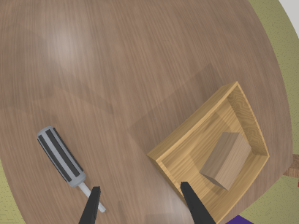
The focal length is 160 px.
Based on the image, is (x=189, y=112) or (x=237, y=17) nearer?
(x=189, y=112)

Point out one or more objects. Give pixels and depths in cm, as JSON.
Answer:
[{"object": "screwdriver", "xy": [63, 160], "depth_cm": 15.4}, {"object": "tray", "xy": [203, 145], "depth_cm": 23.0}, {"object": "block", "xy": [226, 160], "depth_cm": 19.5}]

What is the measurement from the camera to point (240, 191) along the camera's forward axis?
0.691 ft

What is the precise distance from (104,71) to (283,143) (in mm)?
460

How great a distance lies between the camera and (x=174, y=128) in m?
0.221

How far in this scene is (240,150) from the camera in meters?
0.204

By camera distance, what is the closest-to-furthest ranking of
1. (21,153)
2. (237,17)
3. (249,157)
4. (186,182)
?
(186,182) < (21,153) < (249,157) < (237,17)

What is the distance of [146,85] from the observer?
0.709 ft

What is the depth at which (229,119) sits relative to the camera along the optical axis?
250 mm

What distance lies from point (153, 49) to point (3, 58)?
0.241m

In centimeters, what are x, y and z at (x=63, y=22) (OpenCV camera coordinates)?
(-12.8, -14.4, 19.1)

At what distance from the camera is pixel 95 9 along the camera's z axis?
20.7cm

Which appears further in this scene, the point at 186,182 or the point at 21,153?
the point at 21,153

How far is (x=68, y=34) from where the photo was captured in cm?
19.2

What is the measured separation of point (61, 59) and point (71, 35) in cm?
4.2

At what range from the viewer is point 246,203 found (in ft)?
0.849

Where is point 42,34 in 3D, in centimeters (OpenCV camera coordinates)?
(-15.8, -12.3, 18.0)

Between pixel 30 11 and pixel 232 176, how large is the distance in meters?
0.422
